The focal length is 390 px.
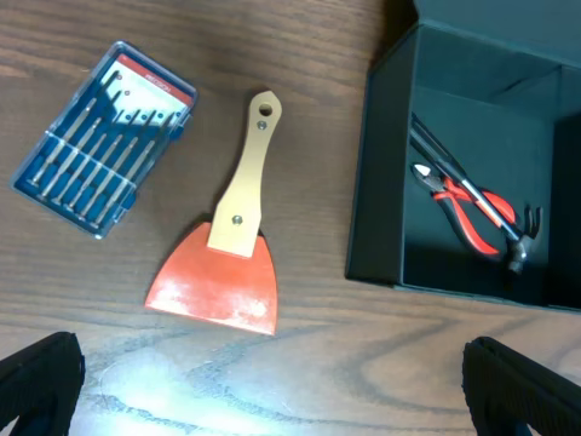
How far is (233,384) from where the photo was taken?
0.29m

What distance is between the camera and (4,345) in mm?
255

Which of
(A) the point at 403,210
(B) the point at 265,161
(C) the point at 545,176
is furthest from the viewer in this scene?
(C) the point at 545,176

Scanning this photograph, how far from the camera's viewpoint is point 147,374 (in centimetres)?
27.6

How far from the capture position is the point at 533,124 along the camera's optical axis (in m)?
0.38

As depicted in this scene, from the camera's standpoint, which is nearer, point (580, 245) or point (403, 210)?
point (403, 210)

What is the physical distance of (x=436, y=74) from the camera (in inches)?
12.96

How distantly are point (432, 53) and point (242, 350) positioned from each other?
26.7cm

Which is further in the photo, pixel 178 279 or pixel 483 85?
pixel 483 85

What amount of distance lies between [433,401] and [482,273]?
116 millimetres

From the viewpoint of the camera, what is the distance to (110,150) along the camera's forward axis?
278 mm

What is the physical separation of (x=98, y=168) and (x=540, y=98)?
36.6 centimetres

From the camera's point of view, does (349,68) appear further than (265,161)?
Yes

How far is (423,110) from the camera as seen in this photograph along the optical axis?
0.35m

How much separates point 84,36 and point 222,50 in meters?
0.10

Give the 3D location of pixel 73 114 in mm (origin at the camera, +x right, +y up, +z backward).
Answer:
(-156, 74, -273)

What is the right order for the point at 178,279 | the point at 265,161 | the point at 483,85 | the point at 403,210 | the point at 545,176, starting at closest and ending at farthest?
the point at 403,210, the point at 178,279, the point at 265,161, the point at 483,85, the point at 545,176

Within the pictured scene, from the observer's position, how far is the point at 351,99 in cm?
33.9

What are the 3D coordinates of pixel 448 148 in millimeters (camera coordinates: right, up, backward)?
(140, 62, -354)

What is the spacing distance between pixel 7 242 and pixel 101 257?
2.45 inches

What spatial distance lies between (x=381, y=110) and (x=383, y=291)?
14.5 centimetres

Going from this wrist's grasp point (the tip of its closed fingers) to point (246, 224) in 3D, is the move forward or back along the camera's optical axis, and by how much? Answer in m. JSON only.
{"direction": "forward", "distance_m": 0.193}

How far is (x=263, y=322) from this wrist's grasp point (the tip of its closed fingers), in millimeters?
200

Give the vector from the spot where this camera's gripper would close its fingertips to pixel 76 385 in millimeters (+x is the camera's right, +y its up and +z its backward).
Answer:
(-47, -7, 2)

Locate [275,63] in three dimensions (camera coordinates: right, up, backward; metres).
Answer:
(-0.013, 0.128, -0.325)

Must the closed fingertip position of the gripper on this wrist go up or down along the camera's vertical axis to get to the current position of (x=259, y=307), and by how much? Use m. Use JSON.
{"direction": "down", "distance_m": 0.032}

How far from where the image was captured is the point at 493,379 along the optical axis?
0.08 m
